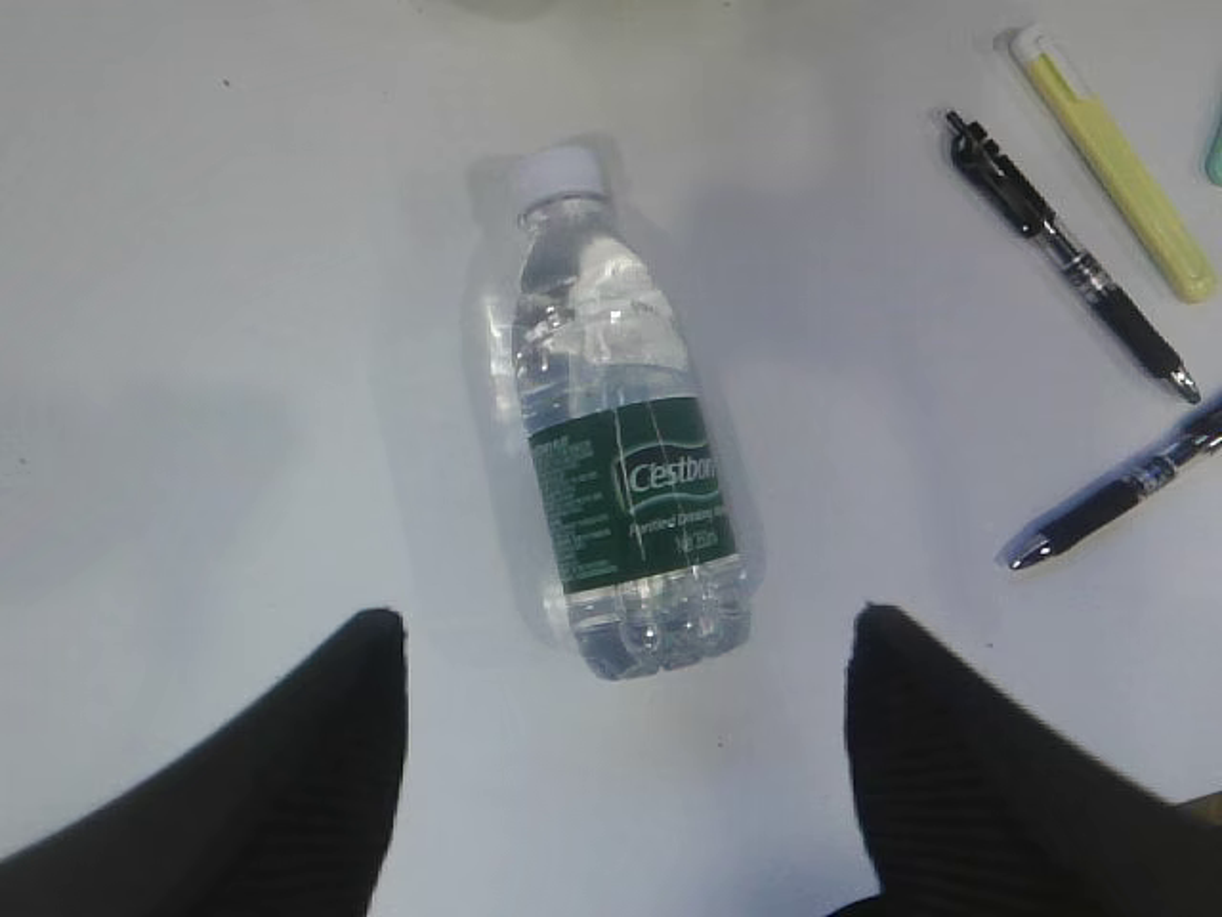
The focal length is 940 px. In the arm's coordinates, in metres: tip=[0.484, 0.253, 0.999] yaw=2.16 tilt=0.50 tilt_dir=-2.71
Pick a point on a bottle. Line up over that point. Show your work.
Bottle: pixel (611, 430)
Going straight down, the gripper lands at: (572, 598)
Offset right in the image: about 0.011 m
Offset up in the image: about 0.052 m
Image right, in the arm's axes = (cos(yaw), sin(yaw)) = (cos(2.16), sin(2.16)) = (-0.556, 0.831)
Image up, in the arm's axes = (-sin(yaw), cos(yaw)) = (-0.831, -0.556)
Move = offset right * image right + offset up * image up = 0.011 * (-0.556, 0.831) + 0.052 * (-0.831, -0.556) = (-0.049, -0.020) m
Target = tip + move = (0.484, 0.253) + (-0.049, -0.020) = (0.435, 0.233) m
Length of the move = sqrt((-0.049)^2 + (-0.020)^2) = 0.053 m
Already lined up (within 0.02 m)? 0.053 >= 0.02, so no
